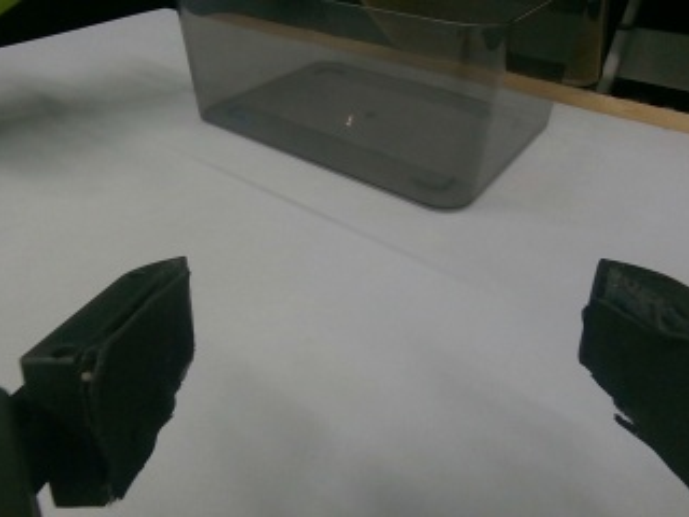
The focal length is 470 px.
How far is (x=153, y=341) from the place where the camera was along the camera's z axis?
0.245 ft

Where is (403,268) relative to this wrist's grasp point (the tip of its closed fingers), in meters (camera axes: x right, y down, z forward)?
(0.021, -0.002, 0.118)

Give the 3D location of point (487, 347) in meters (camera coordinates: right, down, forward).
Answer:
(0.059, 0.037, 0.194)

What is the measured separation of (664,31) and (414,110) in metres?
1.547

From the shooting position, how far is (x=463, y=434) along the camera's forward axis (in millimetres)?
165

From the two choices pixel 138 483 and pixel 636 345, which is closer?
pixel 636 345

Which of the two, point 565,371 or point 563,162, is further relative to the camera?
point 563,162

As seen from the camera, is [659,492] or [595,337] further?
[659,492]

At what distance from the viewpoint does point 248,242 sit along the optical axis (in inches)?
9.65

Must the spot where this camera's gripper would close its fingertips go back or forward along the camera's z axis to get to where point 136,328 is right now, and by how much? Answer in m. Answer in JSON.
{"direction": "back", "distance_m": 0.043}

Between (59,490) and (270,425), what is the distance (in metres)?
0.107

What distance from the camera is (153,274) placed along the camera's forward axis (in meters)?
0.081

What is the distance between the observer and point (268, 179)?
0.955 feet

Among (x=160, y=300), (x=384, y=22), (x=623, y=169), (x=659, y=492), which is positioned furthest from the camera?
(x=623, y=169)

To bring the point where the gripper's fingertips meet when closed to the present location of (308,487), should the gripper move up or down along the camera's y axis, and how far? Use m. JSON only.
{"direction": "down", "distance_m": 0.068}

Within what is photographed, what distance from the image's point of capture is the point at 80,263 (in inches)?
9.16

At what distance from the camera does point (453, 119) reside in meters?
0.229

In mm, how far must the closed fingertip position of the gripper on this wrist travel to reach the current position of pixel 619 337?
51

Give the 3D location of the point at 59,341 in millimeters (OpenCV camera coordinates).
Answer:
(-39, 11, 63)

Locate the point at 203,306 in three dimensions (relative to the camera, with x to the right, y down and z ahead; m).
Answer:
(-0.064, 0.022, 0.210)

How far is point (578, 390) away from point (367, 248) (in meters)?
0.114

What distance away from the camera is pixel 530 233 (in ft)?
0.822

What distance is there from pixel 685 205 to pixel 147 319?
305 millimetres

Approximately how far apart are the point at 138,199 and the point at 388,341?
0.574ft

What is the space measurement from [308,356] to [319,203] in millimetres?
108

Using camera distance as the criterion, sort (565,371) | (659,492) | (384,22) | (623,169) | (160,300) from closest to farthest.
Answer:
(160,300) → (659,492) → (565,371) → (384,22) → (623,169)

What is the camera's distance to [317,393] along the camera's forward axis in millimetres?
178
